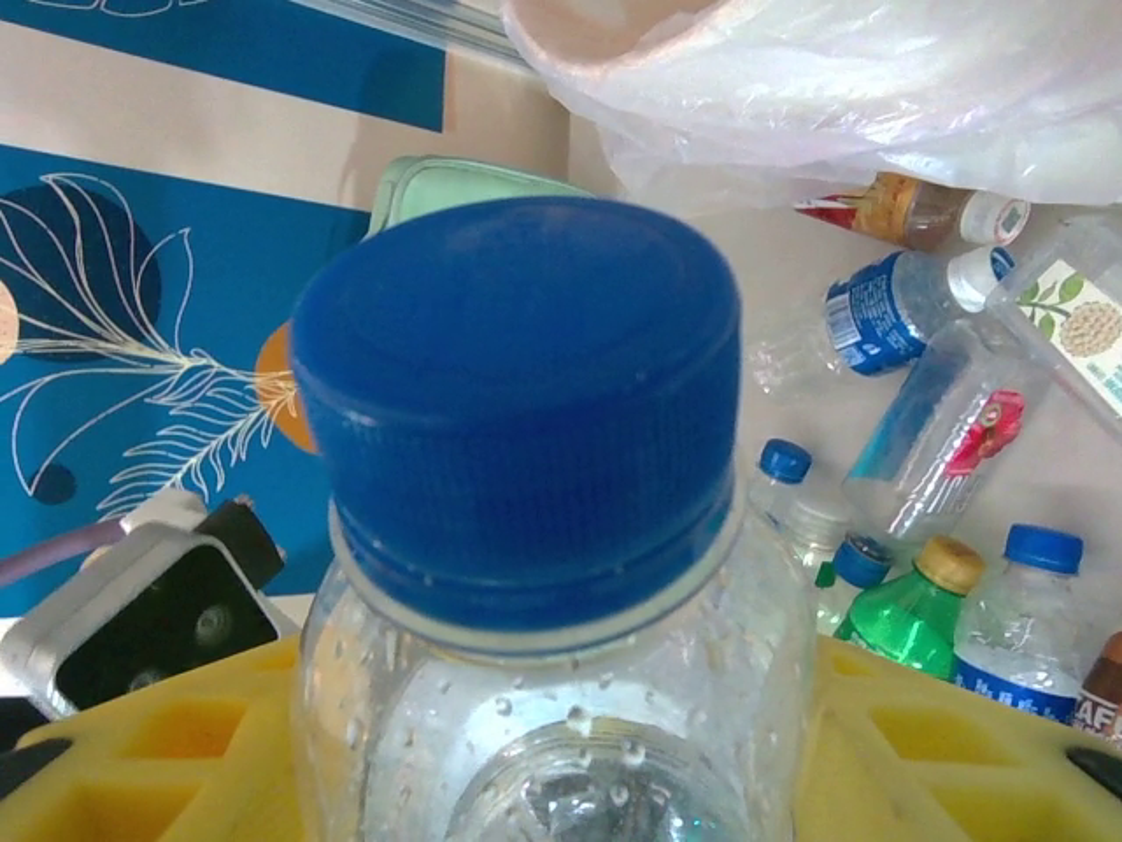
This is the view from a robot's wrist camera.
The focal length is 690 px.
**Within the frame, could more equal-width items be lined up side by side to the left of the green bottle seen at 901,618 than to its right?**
yes

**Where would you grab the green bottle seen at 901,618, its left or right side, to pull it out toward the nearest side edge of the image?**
right

